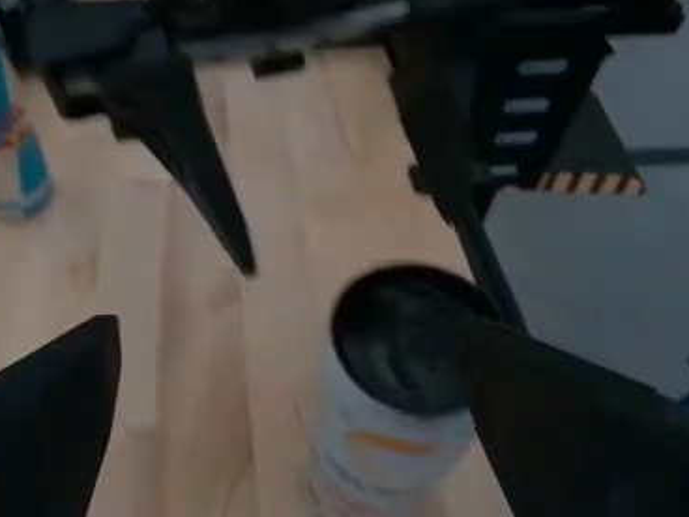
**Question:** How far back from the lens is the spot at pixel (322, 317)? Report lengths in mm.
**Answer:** 381

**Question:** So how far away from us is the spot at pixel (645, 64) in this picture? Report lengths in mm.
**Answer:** 2375

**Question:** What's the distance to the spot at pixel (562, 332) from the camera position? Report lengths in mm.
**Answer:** 1514

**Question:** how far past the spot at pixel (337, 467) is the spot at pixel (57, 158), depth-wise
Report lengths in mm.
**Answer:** 227

